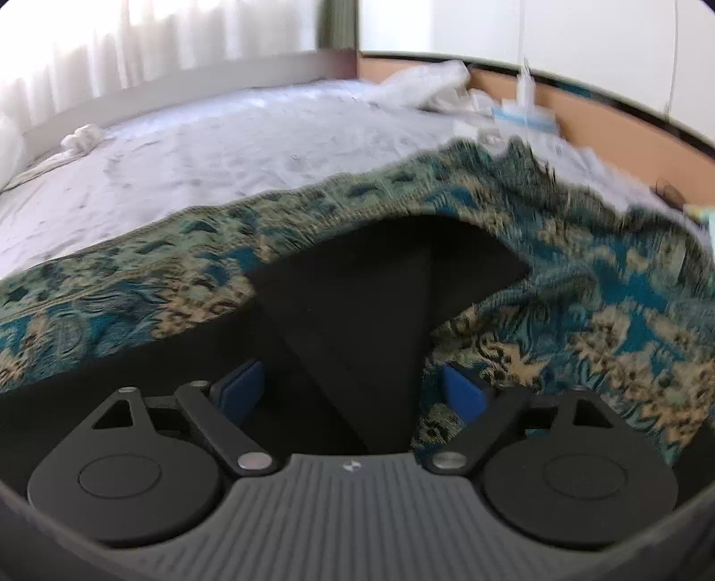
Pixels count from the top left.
> Find any blanket and give the pixel. Answer "can't see it" if you can't see it.
(581, 322)
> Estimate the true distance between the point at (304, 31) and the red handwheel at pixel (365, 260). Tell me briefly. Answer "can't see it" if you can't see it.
can't see it
> Do you think the point at (168, 343) or the point at (145, 41) is closer to the camera? Tell me briefly.
The point at (168, 343), by the look of it.
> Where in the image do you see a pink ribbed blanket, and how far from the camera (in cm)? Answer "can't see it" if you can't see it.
can't see it
> What's the depth to the point at (98, 305)? Tell me briefly.
About 20.6 centimeters.
